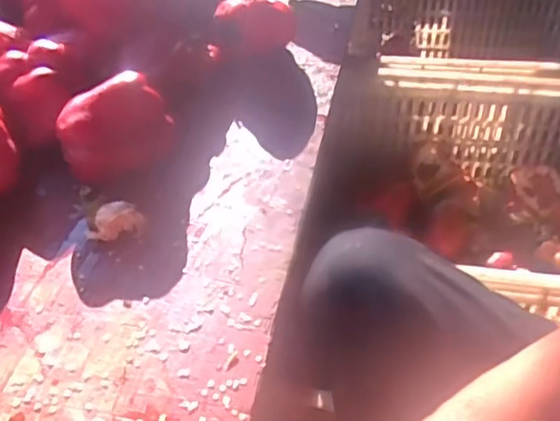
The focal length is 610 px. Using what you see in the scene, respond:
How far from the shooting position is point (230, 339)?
1.646ft

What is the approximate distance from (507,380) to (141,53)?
0.54 metres

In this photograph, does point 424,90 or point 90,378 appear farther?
point 424,90

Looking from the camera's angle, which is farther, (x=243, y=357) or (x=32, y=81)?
(x=32, y=81)

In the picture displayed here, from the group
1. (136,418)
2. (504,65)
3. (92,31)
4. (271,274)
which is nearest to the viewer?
(136,418)

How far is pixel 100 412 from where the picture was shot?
18.29 inches

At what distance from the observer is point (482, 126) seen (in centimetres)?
90.4

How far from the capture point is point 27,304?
0.53 metres

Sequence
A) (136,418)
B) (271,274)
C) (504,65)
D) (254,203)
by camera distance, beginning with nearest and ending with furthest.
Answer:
(136,418) → (271,274) → (254,203) → (504,65)

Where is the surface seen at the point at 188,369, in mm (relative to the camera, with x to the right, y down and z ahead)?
(-70, 121, 486)

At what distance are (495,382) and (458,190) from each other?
0.57 meters

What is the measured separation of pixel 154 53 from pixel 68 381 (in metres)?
0.38

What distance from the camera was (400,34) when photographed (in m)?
1.28

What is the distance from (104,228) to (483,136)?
1.967 ft

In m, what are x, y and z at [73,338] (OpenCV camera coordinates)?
(-0.166, 0.101, 0.509)

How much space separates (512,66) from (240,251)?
20.51 inches

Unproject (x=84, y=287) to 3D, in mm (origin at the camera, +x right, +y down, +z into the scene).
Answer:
(-169, 65, 542)

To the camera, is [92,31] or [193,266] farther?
[92,31]

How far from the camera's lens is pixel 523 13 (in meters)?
1.13

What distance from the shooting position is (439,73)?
839mm

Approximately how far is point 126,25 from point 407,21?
737 millimetres

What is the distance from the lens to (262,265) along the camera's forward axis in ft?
1.80

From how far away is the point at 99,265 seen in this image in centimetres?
55.8
